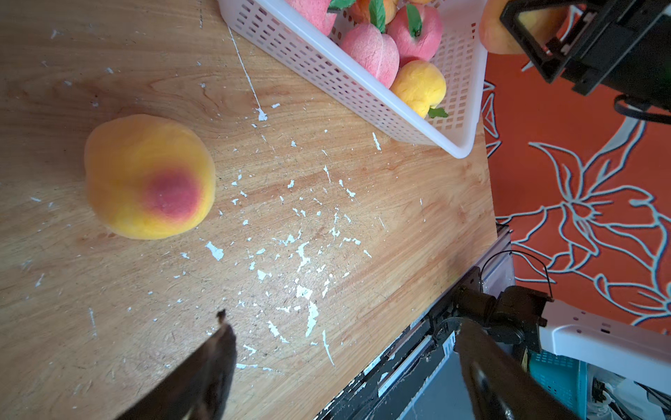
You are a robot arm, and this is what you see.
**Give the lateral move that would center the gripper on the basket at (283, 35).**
left: 1.9 in

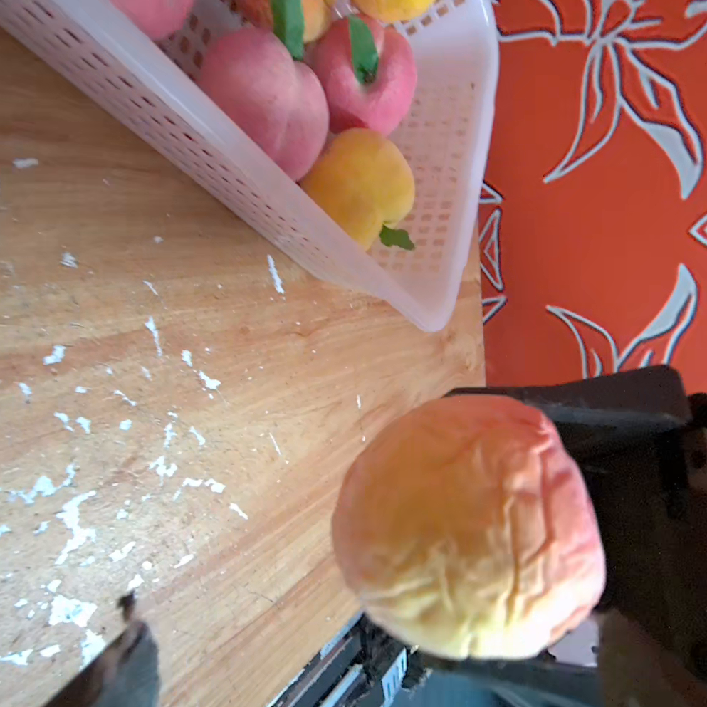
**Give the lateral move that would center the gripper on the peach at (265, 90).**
left: 1.9 in

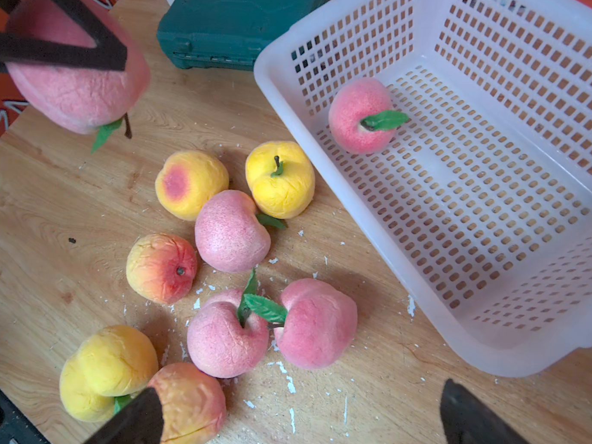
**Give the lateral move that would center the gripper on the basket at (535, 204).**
right: 9.4 in

